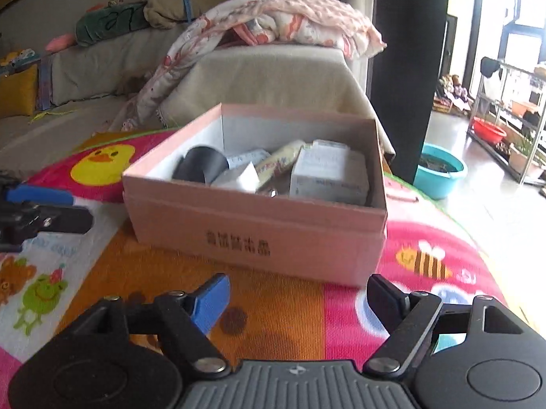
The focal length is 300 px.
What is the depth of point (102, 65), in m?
0.954
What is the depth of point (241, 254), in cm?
21.0
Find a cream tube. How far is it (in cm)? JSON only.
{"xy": [279, 158], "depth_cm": 31.8}
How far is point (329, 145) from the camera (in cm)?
30.5
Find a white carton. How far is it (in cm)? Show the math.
Pixel: (329, 173)
Endpoints: (293, 166), (367, 176)
Span in pixels = sqrt((367 - 293)^2 + (176 - 166)^2) = 75 px
Physical span: about 6.7 cm
Distance from the camera = focal length * physical span / span in pixels = 300 * 6.7 / 75 = 26.8 cm
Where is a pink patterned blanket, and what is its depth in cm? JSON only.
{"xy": [294, 19], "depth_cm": 42.5}
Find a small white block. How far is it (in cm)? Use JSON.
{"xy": [239, 179], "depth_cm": 23.7}
